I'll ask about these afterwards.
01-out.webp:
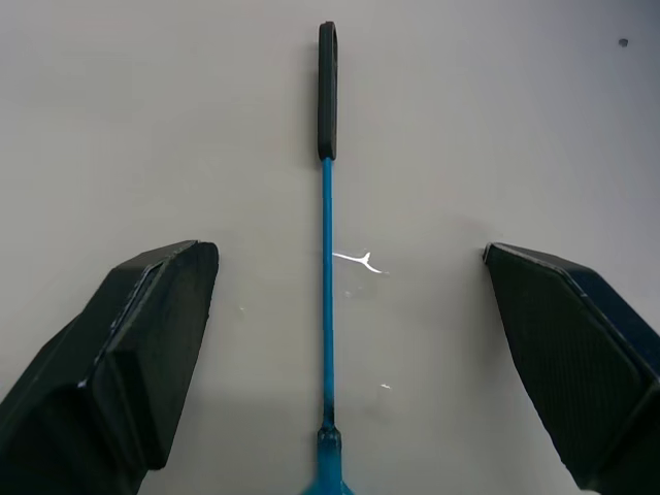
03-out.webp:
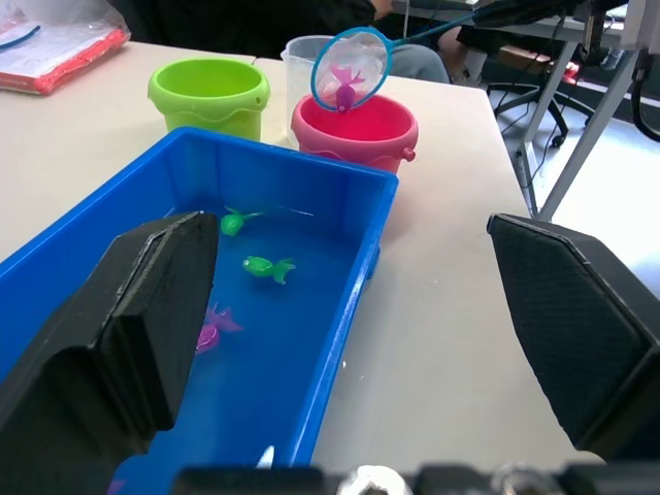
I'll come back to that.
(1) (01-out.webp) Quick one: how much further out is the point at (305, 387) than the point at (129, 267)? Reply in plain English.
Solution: My estimate is 23 mm.
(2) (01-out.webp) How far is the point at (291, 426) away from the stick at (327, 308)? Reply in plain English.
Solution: About 27 mm, straight-line.
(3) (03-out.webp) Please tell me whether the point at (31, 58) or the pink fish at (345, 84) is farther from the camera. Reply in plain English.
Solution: The point at (31, 58).
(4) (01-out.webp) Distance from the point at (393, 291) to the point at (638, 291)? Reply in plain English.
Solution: My estimate is 64 mm.
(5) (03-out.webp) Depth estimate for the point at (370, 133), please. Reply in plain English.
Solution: Roughly 386 mm.
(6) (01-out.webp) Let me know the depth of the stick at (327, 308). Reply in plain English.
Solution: I'd say 95 mm.
